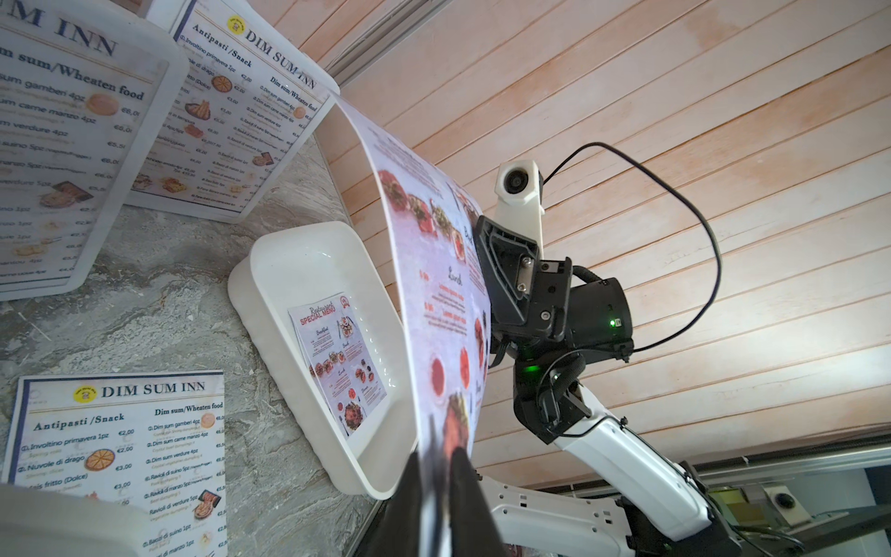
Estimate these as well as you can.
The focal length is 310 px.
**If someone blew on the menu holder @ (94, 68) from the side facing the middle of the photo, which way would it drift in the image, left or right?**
left

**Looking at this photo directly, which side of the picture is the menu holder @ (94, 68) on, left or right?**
left

